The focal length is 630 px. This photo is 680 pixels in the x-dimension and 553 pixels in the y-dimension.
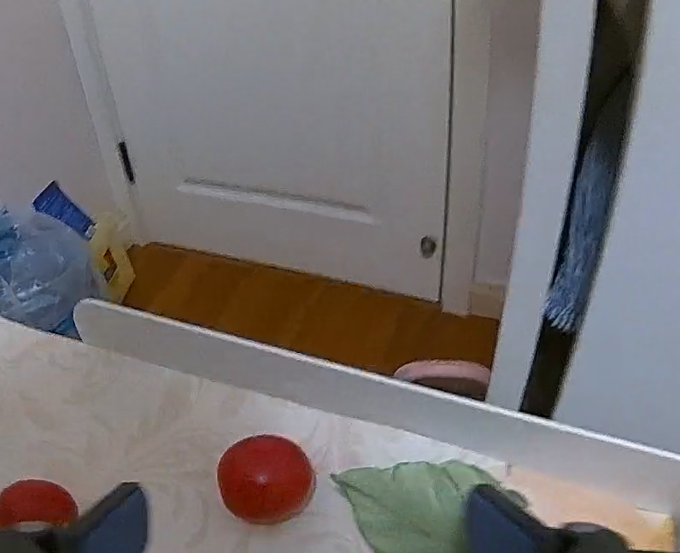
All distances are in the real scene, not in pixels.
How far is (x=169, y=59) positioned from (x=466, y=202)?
659 mm

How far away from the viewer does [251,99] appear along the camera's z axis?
1.230 m

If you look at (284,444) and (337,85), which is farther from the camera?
(337,85)

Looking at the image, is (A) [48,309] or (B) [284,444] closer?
(B) [284,444]

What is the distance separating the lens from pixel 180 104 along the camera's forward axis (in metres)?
1.298

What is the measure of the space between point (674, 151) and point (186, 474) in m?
0.221

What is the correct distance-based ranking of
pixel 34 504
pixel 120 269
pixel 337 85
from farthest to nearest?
pixel 120 269 → pixel 337 85 → pixel 34 504

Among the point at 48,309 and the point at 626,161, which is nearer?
the point at 626,161

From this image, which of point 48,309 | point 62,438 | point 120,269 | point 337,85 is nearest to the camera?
point 62,438

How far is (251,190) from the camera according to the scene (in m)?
1.385

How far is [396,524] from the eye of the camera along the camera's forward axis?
0.211 m

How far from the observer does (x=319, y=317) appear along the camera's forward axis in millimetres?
1384

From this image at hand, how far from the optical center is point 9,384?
0.895 feet

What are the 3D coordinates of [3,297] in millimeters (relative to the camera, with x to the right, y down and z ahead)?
(-526, 24, 905)

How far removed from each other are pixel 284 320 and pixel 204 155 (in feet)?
1.323

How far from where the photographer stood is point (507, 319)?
0.935 ft

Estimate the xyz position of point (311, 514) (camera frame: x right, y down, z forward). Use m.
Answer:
(-0.010, 0.086, 0.220)

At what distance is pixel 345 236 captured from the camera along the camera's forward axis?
4.482 feet

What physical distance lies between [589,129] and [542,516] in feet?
0.460

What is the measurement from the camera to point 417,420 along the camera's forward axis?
22.5 centimetres

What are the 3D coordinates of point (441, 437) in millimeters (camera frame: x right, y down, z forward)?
(37, 58, 225)

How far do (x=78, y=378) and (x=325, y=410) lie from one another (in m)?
0.119

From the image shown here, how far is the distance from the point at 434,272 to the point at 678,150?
1.145m
